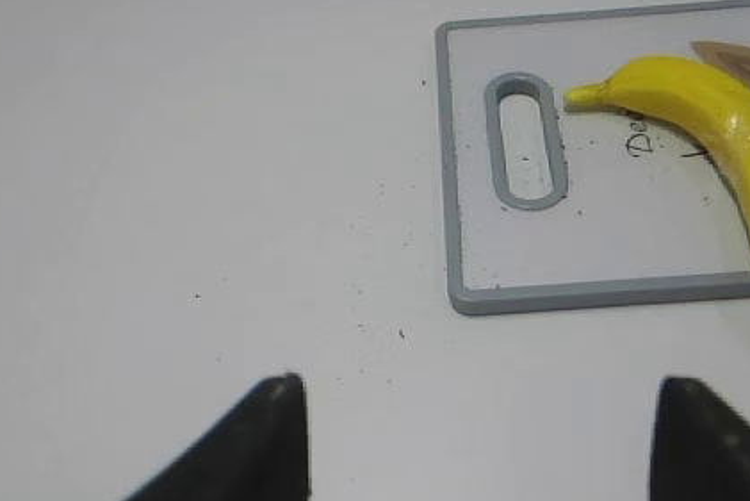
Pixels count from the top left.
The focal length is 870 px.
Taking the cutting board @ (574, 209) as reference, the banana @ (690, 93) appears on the right side in the photo.
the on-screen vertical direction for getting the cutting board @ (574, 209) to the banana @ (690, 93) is up
